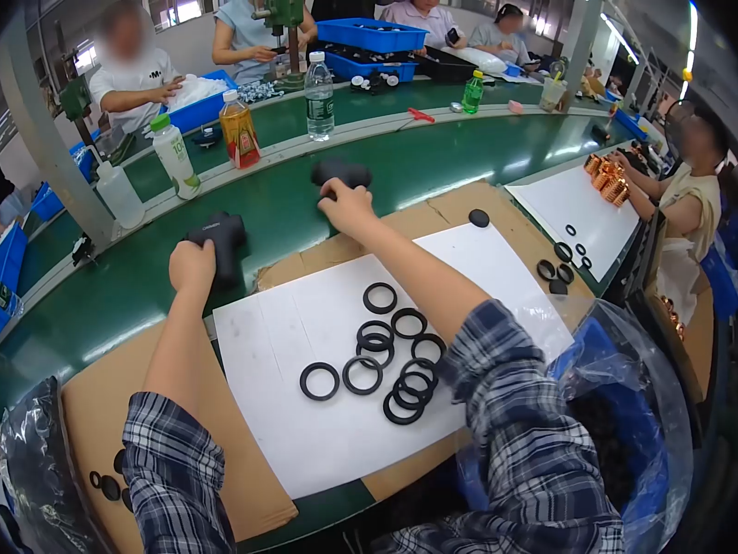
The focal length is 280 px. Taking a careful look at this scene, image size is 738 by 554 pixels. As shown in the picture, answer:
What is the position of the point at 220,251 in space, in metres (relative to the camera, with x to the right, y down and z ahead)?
(-0.229, -0.040, 0.396)

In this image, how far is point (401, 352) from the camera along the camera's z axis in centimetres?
36.2

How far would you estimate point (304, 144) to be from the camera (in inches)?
24.50

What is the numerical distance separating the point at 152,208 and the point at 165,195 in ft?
0.145

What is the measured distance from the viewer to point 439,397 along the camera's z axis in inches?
12.89

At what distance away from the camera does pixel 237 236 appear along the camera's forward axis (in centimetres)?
43.3

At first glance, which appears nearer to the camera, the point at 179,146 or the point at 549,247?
the point at 179,146

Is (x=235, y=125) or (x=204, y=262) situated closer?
(x=204, y=262)

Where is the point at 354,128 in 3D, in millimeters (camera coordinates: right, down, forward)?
(-33, -384, 664)

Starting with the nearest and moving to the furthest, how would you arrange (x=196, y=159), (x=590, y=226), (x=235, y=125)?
(x=235, y=125) < (x=590, y=226) < (x=196, y=159)

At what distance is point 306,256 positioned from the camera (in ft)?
1.461

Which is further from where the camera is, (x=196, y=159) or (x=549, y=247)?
(x=196, y=159)

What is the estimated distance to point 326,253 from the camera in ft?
1.487

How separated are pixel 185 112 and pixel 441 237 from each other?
32.35 inches

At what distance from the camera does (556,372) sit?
0.357 m

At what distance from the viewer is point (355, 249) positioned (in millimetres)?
464

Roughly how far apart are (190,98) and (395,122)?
65.6cm

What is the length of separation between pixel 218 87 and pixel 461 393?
1.077 meters

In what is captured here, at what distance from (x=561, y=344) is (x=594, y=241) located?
1.134 ft

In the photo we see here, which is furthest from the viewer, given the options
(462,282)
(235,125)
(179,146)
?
(235,125)

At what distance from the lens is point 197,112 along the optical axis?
0.662 metres

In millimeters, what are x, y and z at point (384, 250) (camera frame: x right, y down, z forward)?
(19, -32, 348)

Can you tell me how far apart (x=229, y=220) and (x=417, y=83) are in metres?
0.983
